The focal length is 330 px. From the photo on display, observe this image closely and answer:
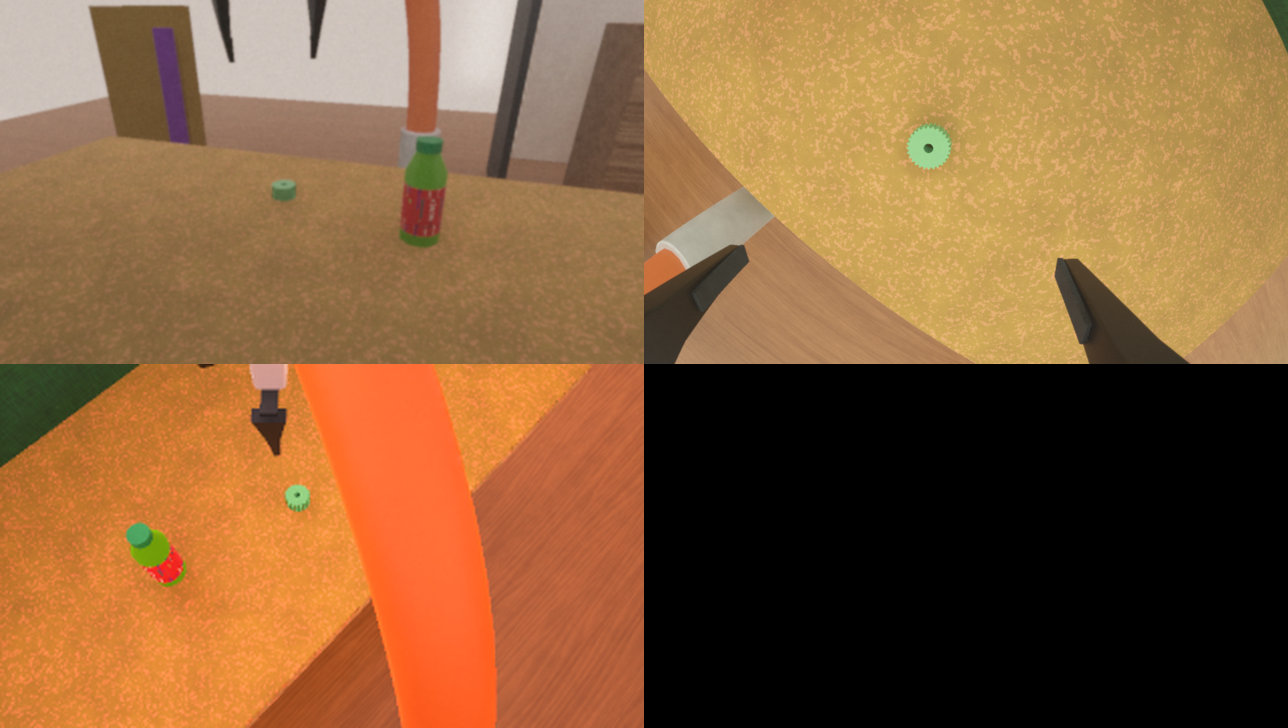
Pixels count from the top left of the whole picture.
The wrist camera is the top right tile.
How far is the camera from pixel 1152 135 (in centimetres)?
28.8

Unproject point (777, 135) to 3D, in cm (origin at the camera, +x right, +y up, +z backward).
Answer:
(-19.0, 4.7, -29.0)

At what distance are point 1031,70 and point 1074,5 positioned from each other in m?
0.075

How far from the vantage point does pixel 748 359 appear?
1.549 meters

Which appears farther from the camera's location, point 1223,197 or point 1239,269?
point 1239,269

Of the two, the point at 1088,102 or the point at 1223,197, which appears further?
the point at 1223,197

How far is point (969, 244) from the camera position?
1.073ft

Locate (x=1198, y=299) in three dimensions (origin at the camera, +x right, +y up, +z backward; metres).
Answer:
(0.332, -0.168, -0.360)

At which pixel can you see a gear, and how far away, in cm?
(926, 151), 27.7 cm

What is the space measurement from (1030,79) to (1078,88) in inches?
1.79

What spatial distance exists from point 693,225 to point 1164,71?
2.129 ft

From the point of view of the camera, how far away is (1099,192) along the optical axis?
0.308m

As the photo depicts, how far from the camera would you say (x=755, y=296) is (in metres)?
1.357

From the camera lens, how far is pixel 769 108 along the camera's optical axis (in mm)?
281

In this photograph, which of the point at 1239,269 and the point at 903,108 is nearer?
the point at 903,108

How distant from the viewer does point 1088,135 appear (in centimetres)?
28.9

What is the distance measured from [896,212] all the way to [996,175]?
0.105 metres

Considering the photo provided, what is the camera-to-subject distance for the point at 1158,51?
10.25 inches
